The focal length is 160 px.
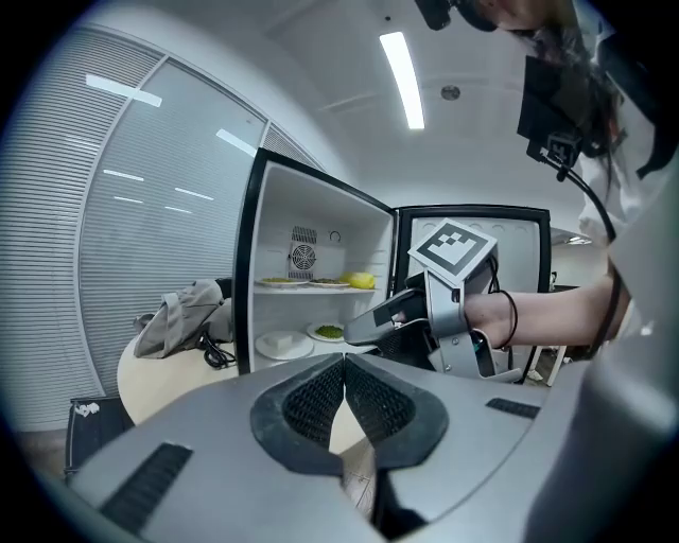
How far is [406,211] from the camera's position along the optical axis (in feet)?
1.404

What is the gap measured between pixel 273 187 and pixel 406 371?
37.9 cm

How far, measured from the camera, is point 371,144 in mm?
2690

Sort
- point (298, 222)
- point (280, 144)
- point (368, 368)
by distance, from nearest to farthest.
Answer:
point (368, 368) < point (298, 222) < point (280, 144)

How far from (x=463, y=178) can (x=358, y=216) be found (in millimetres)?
2881

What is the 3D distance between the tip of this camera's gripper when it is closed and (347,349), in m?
0.366

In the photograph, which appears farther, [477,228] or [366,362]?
[477,228]

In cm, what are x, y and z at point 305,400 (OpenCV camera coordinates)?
(-1.8, 6.3, 6.6)

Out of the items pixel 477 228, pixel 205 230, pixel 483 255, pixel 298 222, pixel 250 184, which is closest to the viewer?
pixel 483 255

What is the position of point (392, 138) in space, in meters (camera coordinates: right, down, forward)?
(0.967, -2.576, 2.464)

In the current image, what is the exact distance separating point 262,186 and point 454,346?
0.335 metres

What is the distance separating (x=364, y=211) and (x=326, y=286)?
23.9 cm

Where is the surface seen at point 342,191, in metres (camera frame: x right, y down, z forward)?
(0.002, -0.186, 0.343)

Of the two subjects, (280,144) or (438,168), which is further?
(438,168)

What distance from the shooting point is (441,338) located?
11.6 centimetres

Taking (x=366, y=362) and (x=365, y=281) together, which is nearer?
(x=366, y=362)

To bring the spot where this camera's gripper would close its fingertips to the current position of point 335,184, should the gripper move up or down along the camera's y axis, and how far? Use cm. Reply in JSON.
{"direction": "up", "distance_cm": 25.1}

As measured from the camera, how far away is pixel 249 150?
3.572 ft

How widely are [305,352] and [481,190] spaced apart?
10.518ft

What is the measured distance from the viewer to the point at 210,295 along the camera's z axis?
0.482 metres

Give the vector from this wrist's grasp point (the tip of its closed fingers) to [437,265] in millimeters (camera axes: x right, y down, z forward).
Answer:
(78, -60, 21)

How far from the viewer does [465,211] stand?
0.339m

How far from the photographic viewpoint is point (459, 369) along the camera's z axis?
3.84 inches

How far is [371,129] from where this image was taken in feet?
7.567

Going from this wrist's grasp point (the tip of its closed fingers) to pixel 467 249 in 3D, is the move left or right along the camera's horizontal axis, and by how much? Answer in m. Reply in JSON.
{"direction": "right", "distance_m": 0.106}

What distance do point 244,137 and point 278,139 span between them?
417mm

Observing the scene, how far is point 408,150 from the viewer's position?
2482 mm
